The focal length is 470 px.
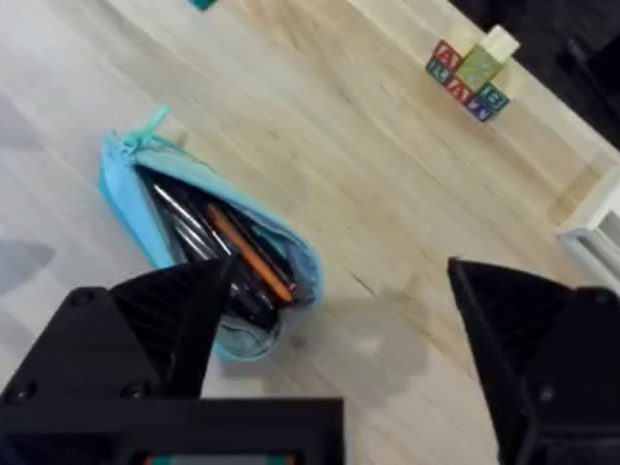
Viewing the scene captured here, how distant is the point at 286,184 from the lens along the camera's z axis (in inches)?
18.73

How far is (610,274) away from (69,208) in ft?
1.81

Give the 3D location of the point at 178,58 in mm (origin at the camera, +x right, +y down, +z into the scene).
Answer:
(-132, -177, 485)

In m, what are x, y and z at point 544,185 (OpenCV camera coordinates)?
(0.258, -0.052, 0.506)

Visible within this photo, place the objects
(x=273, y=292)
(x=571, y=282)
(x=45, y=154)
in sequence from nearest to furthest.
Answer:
1. (x=273, y=292)
2. (x=45, y=154)
3. (x=571, y=282)

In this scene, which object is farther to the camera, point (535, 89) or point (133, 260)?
point (535, 89)

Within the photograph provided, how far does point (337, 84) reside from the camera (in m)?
0.50

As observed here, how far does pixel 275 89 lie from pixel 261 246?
17.2 cm

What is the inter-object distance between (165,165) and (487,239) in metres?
0.33

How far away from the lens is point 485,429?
0.46m

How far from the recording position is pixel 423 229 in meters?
0.48

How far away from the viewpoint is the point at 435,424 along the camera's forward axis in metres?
0.46

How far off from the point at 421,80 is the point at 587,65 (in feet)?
4.07

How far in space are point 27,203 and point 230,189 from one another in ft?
0.66

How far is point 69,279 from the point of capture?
1.452ft

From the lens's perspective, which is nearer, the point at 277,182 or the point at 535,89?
the point at 277,182

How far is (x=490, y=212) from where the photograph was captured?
49.5 centimetres

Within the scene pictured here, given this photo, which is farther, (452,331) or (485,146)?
(485,146)

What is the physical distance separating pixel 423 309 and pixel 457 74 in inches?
9.64

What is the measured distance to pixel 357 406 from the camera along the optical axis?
45.1cm

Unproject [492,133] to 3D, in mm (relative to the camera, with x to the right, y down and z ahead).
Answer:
(202, -109, 509)

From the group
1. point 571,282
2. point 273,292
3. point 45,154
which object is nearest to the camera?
point 273,292

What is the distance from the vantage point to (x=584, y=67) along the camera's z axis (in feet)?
4.74
